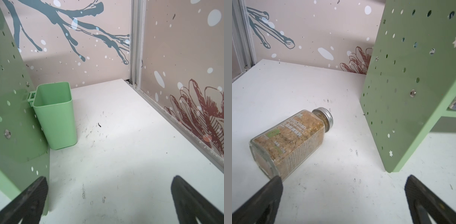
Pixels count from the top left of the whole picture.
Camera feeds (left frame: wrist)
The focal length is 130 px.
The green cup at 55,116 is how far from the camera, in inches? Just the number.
8.2

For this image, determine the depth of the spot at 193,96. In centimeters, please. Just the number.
30.2

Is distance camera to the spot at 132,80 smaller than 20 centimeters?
no

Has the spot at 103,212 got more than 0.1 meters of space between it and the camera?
yes

